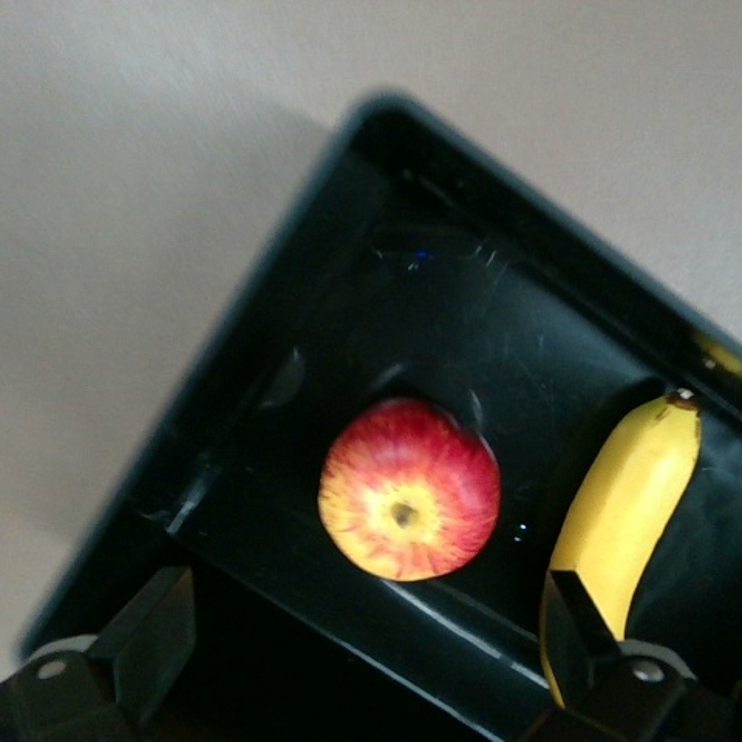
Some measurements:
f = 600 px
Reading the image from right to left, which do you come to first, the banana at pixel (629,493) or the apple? the banana
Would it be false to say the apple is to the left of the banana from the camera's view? no
